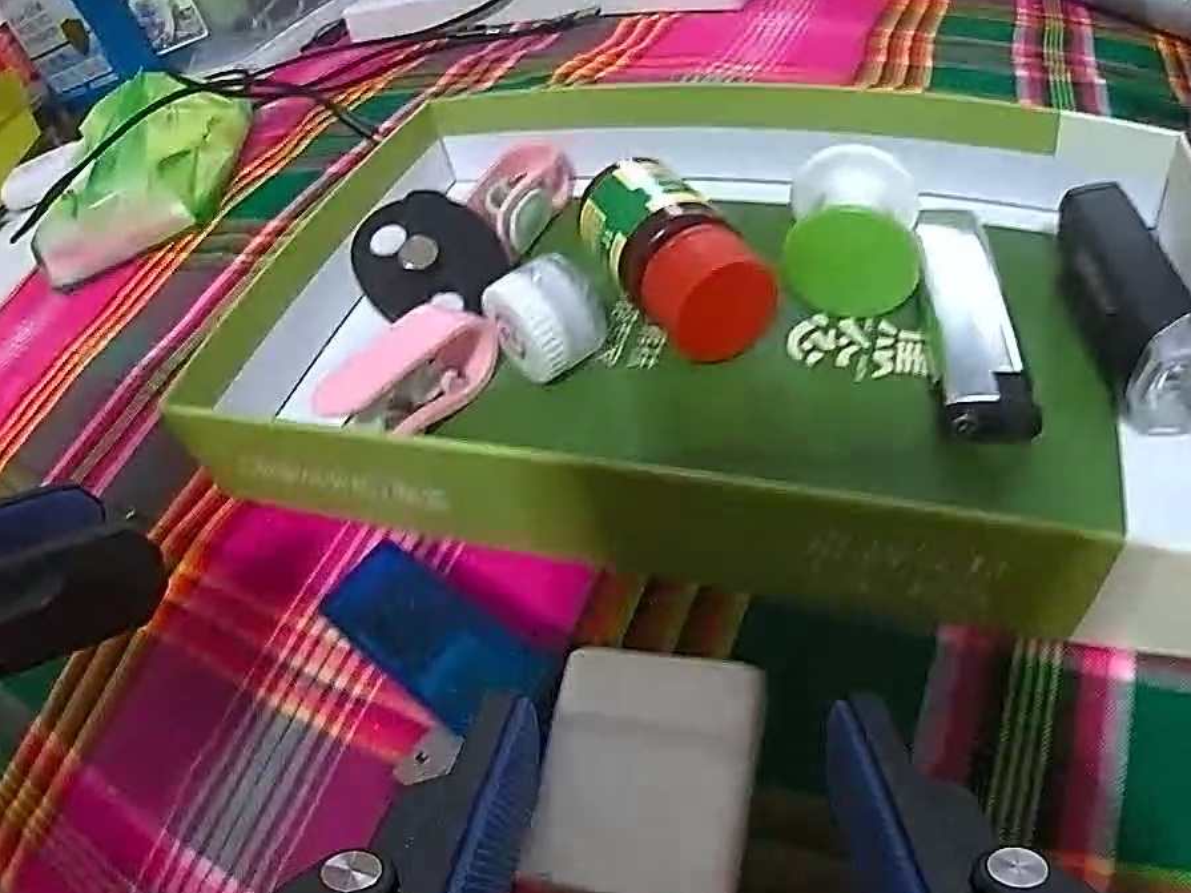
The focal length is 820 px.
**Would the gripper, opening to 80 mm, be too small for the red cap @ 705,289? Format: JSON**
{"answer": false}

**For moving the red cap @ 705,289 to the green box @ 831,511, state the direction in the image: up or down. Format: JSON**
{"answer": "down"}

